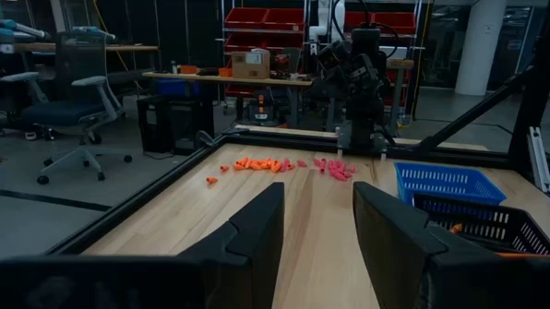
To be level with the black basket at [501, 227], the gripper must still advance 26.9 cm.
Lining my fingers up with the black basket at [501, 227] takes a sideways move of 28.6 cm right.
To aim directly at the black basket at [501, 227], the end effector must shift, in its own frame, down.
